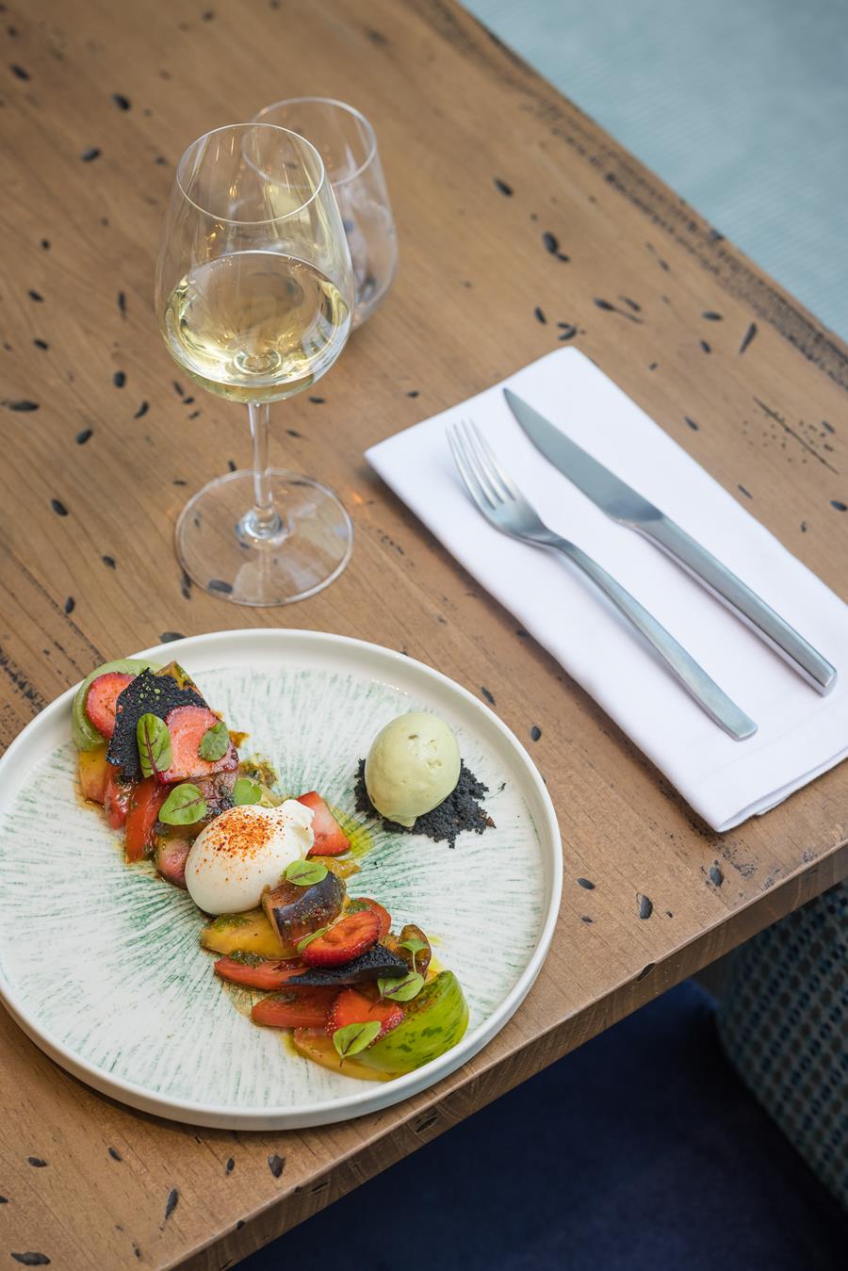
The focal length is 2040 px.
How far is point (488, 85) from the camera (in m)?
1.179
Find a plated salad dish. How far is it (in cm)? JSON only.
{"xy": [285, 862], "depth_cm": 80.0}
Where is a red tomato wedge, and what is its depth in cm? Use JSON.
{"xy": [258, 972], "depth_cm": 79.3}
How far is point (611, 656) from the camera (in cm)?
91.6
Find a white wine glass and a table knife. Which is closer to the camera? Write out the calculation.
White wine glass: pixel (255, 349), depth ≈ 85.5 cm
Table knife: pixel (672, 542), depth ≈ 95.1 cm
Comparison: 85.5 < 95.1
Closer: white wine glass
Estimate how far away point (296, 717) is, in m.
0.883
